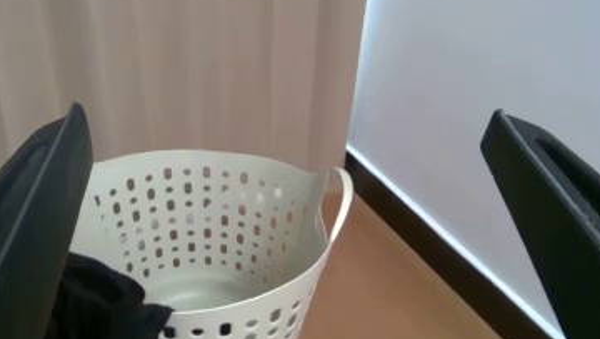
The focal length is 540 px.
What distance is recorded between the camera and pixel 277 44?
3.824ft

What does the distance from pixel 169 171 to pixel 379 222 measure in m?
0.57

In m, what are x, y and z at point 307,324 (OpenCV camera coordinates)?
(0.012, 0.298, 1.050)

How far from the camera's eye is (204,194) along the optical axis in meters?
0.99

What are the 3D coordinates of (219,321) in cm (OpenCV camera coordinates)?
(-10.0, 18.6, 65.9)

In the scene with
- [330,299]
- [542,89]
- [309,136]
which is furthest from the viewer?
[309,136]

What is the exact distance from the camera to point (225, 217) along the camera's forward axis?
1.02 meters

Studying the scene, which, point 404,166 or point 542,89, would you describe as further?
point 404,166

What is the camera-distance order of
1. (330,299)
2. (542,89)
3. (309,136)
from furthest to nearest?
(309,136), (330,299), (542,89)

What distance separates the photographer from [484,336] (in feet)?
3.48

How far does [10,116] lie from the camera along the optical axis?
3.092 feet

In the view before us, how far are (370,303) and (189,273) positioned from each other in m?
0.37

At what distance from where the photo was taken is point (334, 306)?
1.10m

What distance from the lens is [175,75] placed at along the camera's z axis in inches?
42.48

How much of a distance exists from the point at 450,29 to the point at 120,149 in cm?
68.7

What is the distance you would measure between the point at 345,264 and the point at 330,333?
0.19 meters

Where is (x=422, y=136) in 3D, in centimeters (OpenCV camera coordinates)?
(25.6, -7.1, 117.2)

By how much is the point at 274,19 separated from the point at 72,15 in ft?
1.35

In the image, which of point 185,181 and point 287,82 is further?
point 287,82

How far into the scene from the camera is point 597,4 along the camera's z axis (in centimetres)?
78.2

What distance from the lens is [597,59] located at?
2.630ft

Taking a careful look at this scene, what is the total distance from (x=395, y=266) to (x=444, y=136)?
0.991ft

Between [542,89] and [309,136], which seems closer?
[542,89]
